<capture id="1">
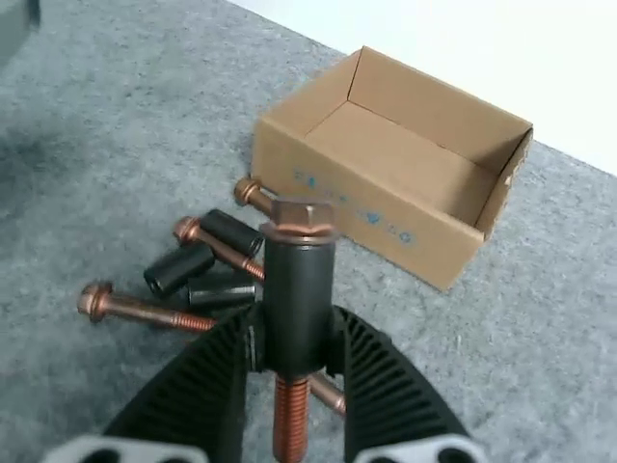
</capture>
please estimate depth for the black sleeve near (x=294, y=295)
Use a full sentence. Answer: In this image, the depth of the black sleeve near (x=294, y=295) is roughly 4.2 in.
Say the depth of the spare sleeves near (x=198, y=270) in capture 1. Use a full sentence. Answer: From the lens, the spare sleeves near (x=198, y=270) in capture 1 is about 9.2 in away.
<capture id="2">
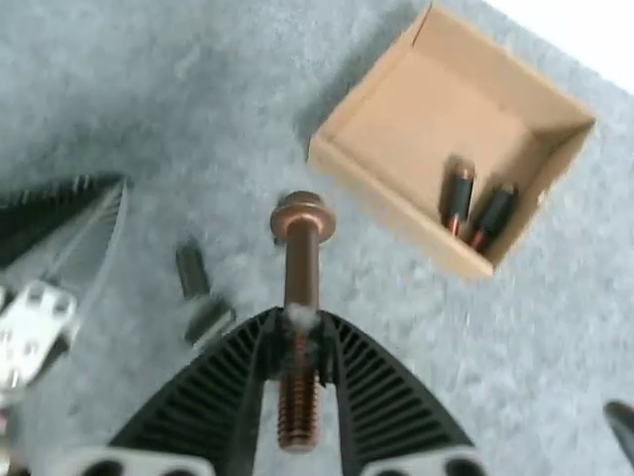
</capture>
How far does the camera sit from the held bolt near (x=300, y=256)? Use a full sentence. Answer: The held bolt near (x=300, y=256) is at a depth of 5.7 in.
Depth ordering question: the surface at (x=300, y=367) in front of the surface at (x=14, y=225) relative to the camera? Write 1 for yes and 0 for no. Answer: 1
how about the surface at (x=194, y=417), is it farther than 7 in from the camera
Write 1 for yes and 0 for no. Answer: 0
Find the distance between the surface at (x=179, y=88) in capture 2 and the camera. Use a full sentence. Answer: Looking through the camera, the surface at (x=179, y=88) in capture 2 is about 13.8 in away.
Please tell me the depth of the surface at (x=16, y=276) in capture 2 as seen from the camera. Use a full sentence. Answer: The distance between the camera and the surface at (x=16, y=276) in capture 2 comes out to 6.7 in.
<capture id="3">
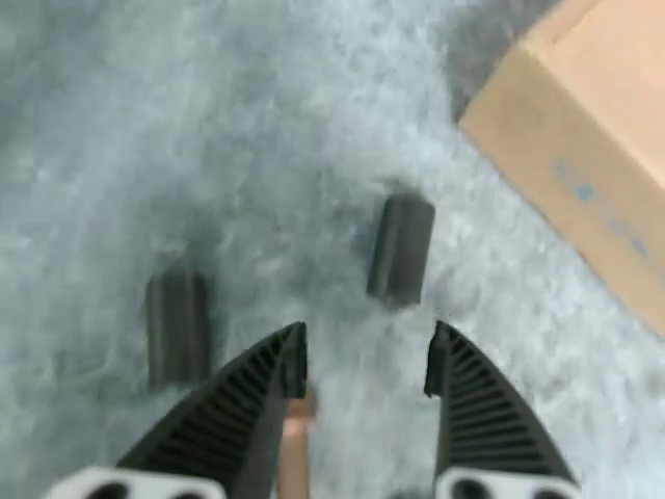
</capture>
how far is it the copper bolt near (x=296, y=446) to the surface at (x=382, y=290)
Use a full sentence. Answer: The straight-line distance between the copper bolt near (x=296, y=446) and the surface at (x=382, y=290) is 2.1 in.
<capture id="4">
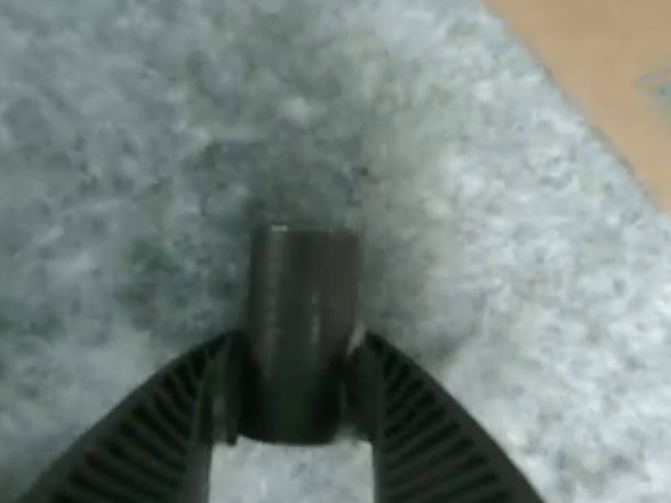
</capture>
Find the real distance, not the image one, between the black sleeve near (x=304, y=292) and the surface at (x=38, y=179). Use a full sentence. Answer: A string stretched from the black sleeve near (x=304, y=292) to the surface at (x=38, y=179) would measure 2.0 in.
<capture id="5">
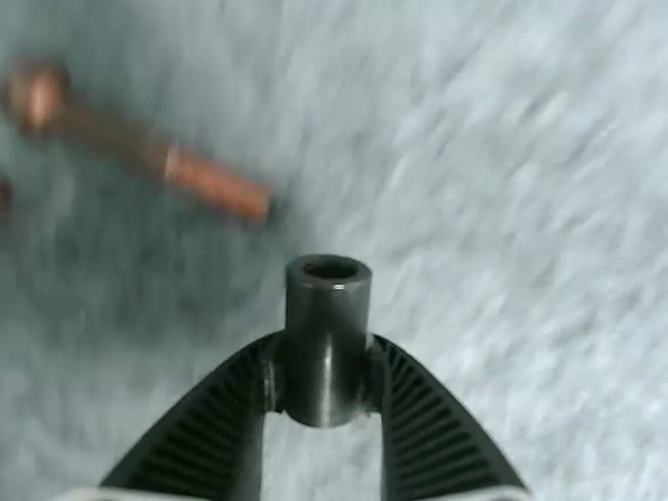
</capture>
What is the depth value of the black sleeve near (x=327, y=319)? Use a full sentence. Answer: The depth of the black sleeve near (x=327, y=319) is 4.1 in.
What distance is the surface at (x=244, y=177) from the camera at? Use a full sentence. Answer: From the viewpoint of this photo, the surface at (x=244, y=177) is 5.9 in away.
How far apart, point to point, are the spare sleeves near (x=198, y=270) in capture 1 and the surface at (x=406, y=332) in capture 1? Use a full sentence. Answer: The actual distance between the spare sleeves near (x=198, y=270) in capture 1 and the surface at (x=406, y=332) in capture 1 is close to 4.7 in.
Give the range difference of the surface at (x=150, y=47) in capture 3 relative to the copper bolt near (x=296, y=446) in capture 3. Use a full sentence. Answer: The difference in camera distance, the surface at (x=150, y=47) in capture 3 minus the copper bolt near (x=296, y=446) in capture 3, is 1.1 in.
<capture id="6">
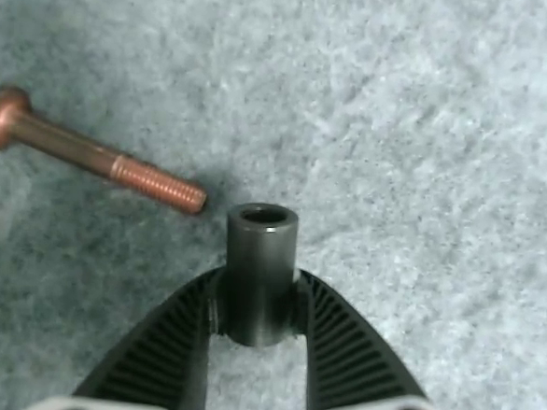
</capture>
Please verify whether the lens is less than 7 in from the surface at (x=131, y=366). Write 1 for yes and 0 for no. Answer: 1
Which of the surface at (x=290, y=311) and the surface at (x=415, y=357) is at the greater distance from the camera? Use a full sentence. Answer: Between the surface at (x=415, y=357) and the surface at (x=290, y=311), the one that lies farther from the camera is the surface at (x=415, y=357).
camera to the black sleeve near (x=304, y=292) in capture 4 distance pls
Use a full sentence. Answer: Looking through the camera, the black sleeve near (x=304, y=292) in capture 4 is about 4.3 in away.
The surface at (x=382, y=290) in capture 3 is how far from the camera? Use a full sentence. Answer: Judging by eye, the surface at (x=382, y=290) in capture 3 is 5.9 in from the camera.
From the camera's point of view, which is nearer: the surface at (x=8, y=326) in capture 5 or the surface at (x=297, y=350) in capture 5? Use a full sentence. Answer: Between the surface at (x=8, y=326) in capture 5 and the surface at (x=297, y=350) in capture 5, the one closer to the camera is the surface at (x=297, y=350) in capture 5.
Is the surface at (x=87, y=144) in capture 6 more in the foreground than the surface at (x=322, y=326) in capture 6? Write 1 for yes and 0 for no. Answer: 0
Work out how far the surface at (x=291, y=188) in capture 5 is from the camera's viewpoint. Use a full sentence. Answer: The distance from the camera to the surface at (x=291, y=188) in capture 5 is 5.9 in.
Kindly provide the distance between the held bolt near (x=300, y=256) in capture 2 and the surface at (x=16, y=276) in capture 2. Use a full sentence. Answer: Taking depth into account, the held bolt near (x=300, y=256) in capture 2 and the surface at (x=16, y=276) in capture 2 are 4.4 in apart.
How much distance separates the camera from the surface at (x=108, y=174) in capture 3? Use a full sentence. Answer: The depth of the surface at (x=108, y=174) in capture 3 is 6.3 in.
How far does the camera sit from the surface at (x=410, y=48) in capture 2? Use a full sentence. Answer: The surface at (x=410, y=48) in capture 2 lies at roughly 14.7 in from the camera.
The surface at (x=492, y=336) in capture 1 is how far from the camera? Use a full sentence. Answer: From where the picture was taken, the surface at (x=492, y=336) in capture 1 is about 10.1 in away.
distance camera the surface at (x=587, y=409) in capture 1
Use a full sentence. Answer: From the lens, the surface at (x=587, y=409) in capture 1 is about 9.3 in away.
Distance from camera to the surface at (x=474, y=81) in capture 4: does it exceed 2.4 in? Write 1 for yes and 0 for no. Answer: 1
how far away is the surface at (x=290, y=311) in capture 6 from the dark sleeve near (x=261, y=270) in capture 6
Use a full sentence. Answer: The distance separating the dark sleeve near (x=261, y=270) in capture 6 and the surface at (x=290, y=311) in capture 6 is roughly 0.7 in.
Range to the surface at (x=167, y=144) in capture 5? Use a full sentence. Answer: From where the picture was taken, the surface at (x=167, y=144) in capture 5 is about 5.8 in away.
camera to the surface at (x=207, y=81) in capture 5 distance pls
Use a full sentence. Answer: The range from the camera to the surface at (x=207, y=81) in capture 5 is 5.9 in.
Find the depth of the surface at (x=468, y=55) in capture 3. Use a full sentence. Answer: The range from the camera to the surface at (x=468, y=55) in capture 3 is 7.2 in.
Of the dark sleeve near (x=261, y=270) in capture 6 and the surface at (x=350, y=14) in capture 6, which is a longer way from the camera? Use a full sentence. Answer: Of the dark sleeve near (x=261, y=270) in capture 6 and the surface at (x=350, y=14) in capture 6, the one sitting further away is the surface at (x=350, y=14) in capture 6.
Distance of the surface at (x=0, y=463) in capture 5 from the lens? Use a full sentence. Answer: From where the picture was taken, the surface at (x=0, y=463) in capture 5 is about 5.5 in away.
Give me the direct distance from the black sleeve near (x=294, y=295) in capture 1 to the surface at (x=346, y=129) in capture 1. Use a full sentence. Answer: The black sleeve near (x=294, y=295) in capture 1 and the surface at (x=346, y=129) in capture 1 sit about 10.7 in from each other.
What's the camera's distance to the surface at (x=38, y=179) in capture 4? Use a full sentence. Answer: The surface at (x=38, y=179) in capture 4 is at a depth of 4.7 in.
